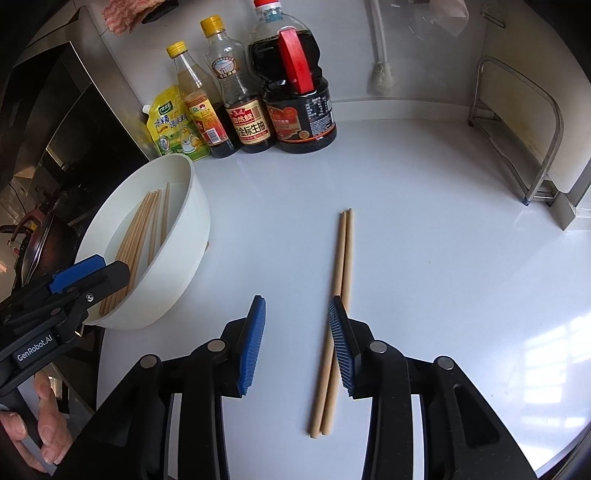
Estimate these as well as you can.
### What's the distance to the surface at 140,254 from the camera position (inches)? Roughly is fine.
About 11 in from the camera.

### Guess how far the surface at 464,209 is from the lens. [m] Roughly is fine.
The depth is 0.22 m.

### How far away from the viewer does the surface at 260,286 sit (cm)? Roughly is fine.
Its depth is about 24 cm.

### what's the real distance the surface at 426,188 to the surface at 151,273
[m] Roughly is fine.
Roughly 0.33 m.

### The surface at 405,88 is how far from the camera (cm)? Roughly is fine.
Depth: 29 cm.

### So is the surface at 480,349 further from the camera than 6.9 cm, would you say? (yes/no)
yes

